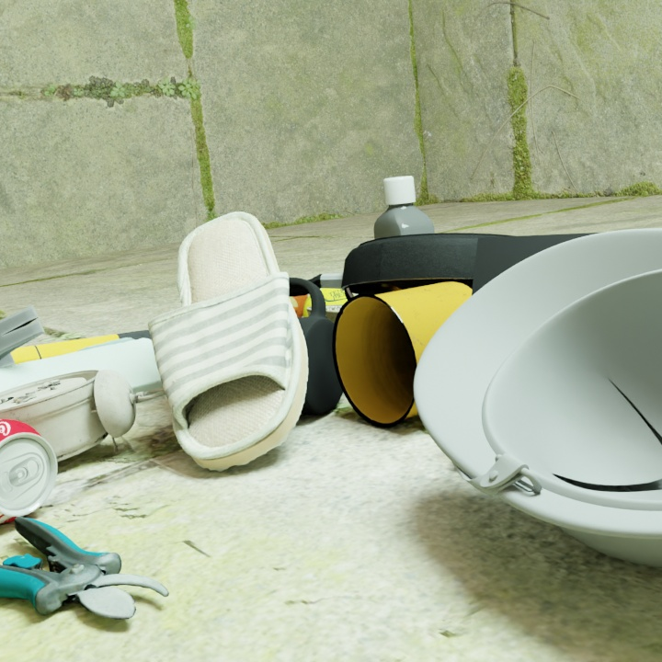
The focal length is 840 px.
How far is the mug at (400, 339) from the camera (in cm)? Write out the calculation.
Edge pixels: (400, 289), (400, 422)
Actual span ~ 10.4 cm
Span in the image = 422 - 289 = 133 px
Depth = focal length * actual span / span in the image = 840 * 10.4 / 133 = 65.7 cm
